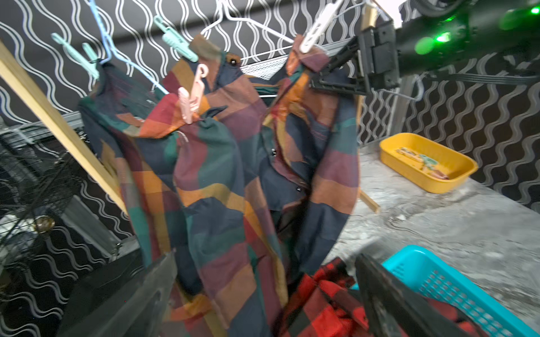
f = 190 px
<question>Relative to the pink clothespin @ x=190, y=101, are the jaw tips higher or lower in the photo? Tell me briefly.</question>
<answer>The jaw tips are lower in the photo.</answer>
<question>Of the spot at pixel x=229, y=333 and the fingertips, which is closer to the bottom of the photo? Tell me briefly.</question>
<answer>The spot at pixel x=229, y=333 is nearer the bottom of the photo than the fingertips.</answer>
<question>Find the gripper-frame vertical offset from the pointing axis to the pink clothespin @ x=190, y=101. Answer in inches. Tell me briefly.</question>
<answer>You'd move 1.7 in up.</answer>
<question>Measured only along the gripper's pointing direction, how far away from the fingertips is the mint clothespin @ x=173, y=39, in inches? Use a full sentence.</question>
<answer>The fingertips would come level with the mint clothespin @ x=173, y=39 after a forward move of 11.1 in.</answer>
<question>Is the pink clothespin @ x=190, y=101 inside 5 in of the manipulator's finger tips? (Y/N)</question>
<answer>N.</answer>
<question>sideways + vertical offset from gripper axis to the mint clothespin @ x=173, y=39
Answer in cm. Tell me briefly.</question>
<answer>You'd move 14.6 cm left and 11.2 cm up.</answer>
